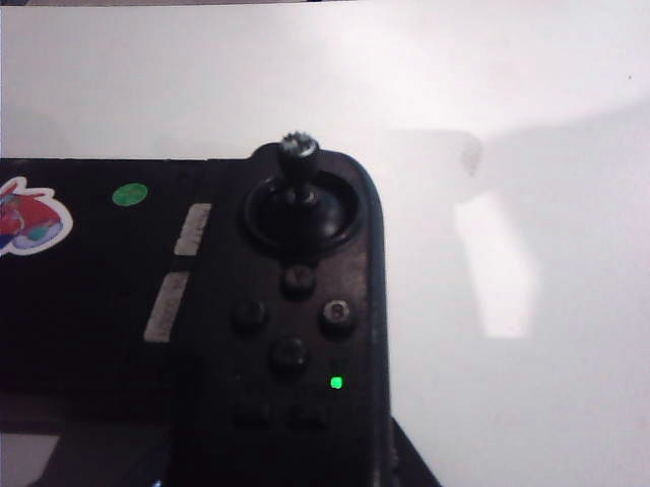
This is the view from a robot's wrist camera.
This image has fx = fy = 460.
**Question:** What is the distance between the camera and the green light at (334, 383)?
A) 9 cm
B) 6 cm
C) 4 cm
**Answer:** A

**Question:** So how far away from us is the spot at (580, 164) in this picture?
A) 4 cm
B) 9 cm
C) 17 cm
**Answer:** C

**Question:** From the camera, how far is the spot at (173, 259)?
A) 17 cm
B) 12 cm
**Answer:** B

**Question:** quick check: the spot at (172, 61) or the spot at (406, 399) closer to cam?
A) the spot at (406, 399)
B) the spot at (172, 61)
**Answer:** A

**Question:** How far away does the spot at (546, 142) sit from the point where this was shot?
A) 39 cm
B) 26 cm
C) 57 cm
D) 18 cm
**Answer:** D

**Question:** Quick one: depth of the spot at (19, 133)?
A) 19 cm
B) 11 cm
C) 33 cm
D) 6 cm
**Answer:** A

